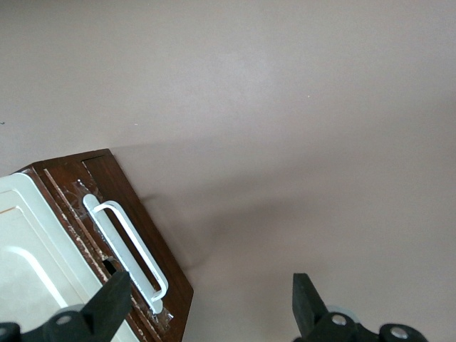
the white handle grasp width: 0.043 m.
the white handle tip-to-tip length: 0.168 m.
the white handle z-depth: 0.423 m.
